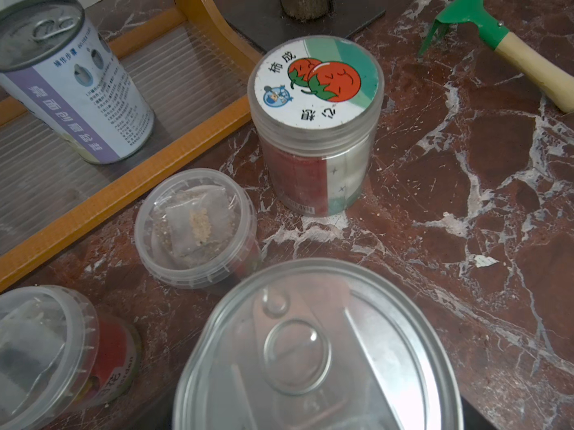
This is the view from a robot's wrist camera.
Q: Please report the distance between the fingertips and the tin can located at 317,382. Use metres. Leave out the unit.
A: 0.02
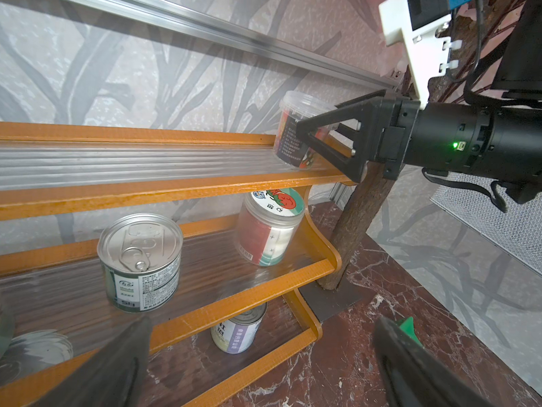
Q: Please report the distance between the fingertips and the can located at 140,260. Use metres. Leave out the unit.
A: 0.16
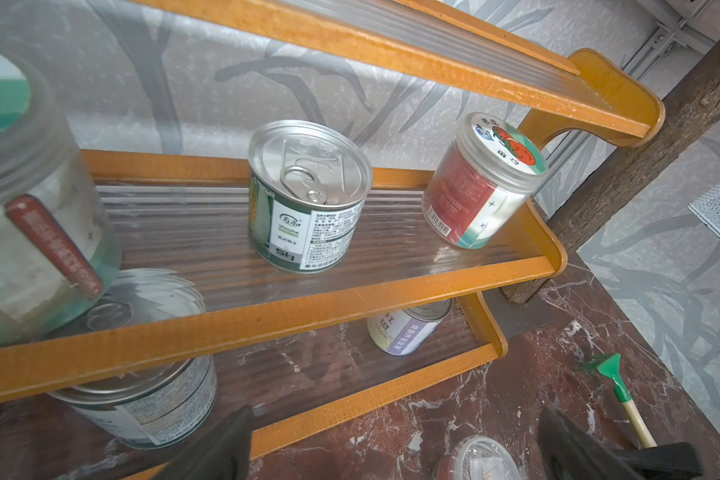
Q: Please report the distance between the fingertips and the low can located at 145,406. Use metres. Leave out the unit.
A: 0.15
